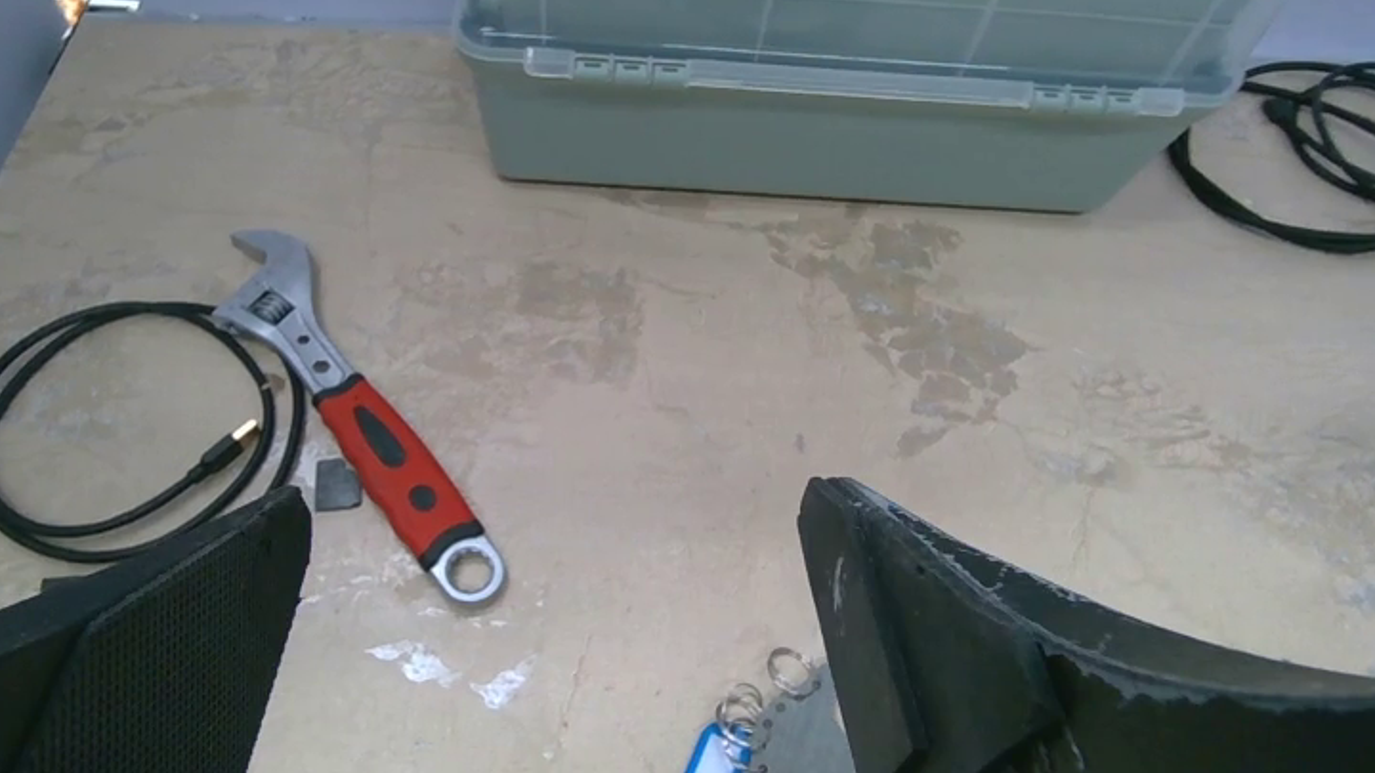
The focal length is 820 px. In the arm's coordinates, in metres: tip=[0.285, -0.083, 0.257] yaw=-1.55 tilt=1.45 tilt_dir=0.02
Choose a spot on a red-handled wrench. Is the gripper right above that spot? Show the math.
Red-handled wrench: pixel (354, 415)
Spot straight below the gripper: (562, 740)
Gap right in the picture ≈ -0.109 m
Gap up in the picture ≈ 0.144 m
Picture right, in the arm's axes = (cos(yaw), sin(yaw)) = (cos(-1.55), sin(-1.55)) = (0.021, -1.000)
Picture up, in the arm's axes = (-sin(yaw), cos(yaw)) = (1.000, 0.021)
Move = gap right * picture right + gap up * picture up = -0.109 * (0.021, -1.000) + 0.144 * (1.000, 0.021) = (0.142, 0.112) m
New position = tip + move = (0.285, -0.083) + (0.142, 0.112) = (0.427, 0.029) m
Length of the move = sqrt(0.142^2 + 0.112^2) = 0.181 m
Lined up (within 0.02 m)? 0.181 >= 0.02, so no
